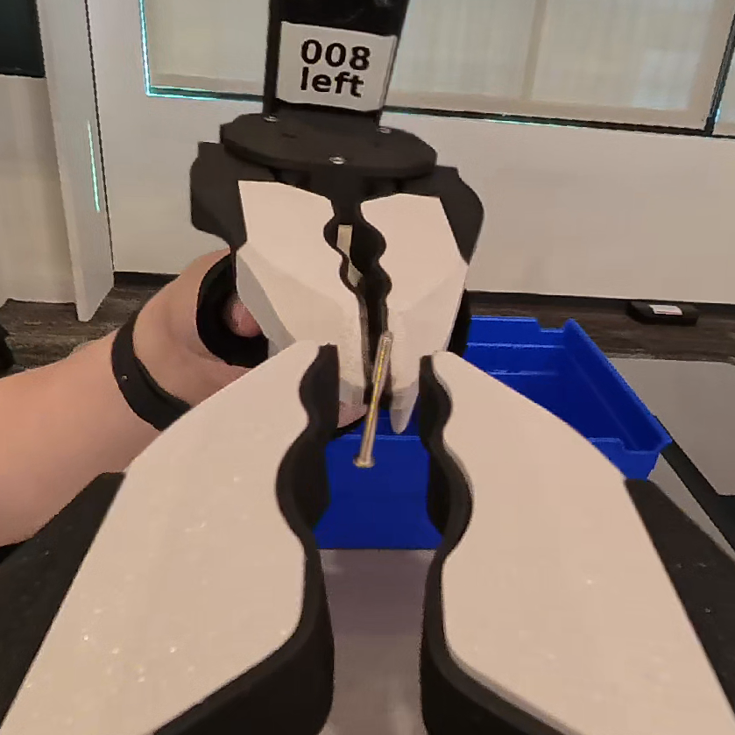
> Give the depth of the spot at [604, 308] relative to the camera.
3.21 metres
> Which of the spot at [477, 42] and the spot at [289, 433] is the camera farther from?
the spot at [477, 42]
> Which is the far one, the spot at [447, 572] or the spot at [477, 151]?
the spot at [477, 151]
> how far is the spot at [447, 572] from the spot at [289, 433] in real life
0.03 metres
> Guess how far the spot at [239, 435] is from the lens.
0.10 metres
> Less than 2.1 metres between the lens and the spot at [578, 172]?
no
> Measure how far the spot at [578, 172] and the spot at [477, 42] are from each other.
0.65 metres
